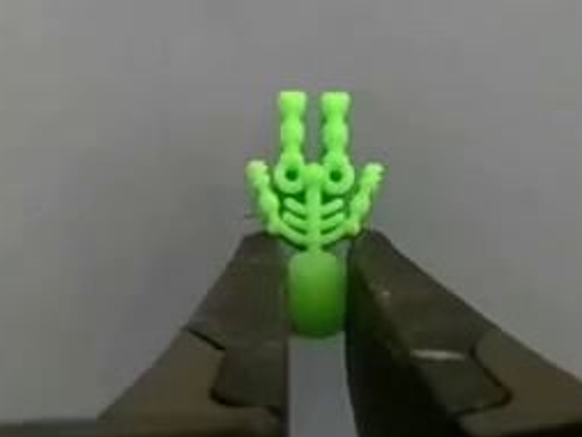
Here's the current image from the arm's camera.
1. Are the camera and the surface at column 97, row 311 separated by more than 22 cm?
no
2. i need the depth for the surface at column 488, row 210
12.8 cm
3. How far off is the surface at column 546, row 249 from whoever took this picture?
12.9 cm
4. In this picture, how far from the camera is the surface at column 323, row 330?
10.5 cm
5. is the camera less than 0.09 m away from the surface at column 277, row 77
no
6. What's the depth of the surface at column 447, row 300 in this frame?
8.4 cm
